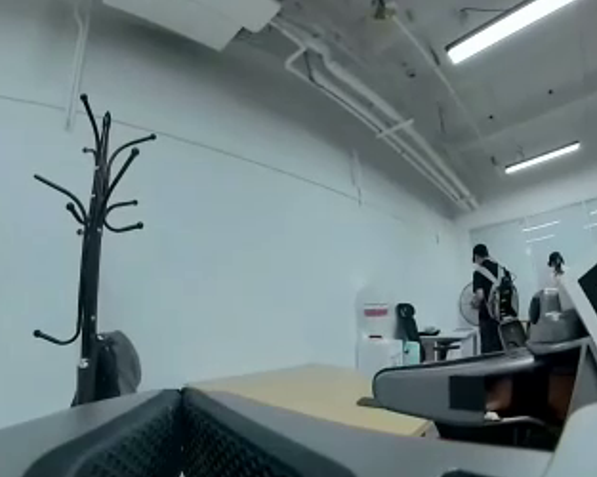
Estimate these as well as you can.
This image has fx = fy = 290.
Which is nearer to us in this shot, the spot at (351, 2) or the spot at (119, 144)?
The spot at (119, 144).
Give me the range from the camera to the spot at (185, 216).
About 1.57m.
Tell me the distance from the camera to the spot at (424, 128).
About 4.78m.
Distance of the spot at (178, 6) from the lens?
About 1.45m.
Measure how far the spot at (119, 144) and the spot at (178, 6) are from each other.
About 1.00m.
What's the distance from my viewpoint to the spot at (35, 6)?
About 1.01m.
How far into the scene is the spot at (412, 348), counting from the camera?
About 1.33m.
